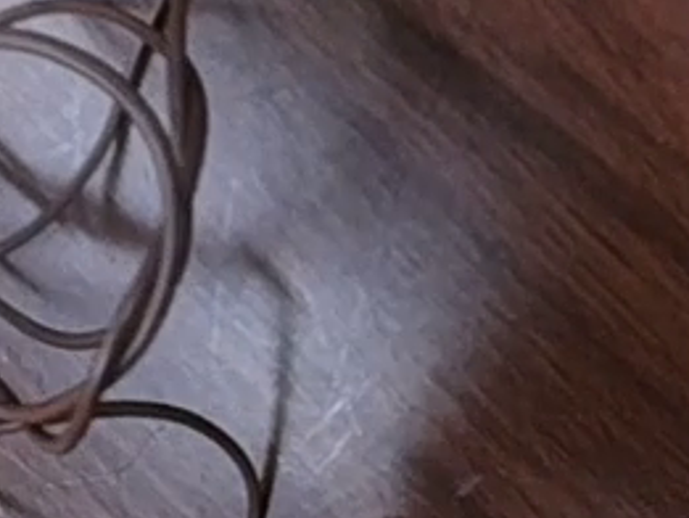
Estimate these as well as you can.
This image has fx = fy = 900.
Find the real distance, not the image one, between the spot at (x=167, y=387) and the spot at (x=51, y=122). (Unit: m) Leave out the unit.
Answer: 0.039
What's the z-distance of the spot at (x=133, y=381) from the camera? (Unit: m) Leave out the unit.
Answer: 0.124
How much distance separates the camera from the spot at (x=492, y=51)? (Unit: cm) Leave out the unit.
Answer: 9.9
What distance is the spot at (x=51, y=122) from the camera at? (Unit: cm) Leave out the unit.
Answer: 11.8
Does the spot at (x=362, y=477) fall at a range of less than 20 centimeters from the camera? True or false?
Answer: true
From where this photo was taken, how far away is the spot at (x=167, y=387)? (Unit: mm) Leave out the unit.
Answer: 122
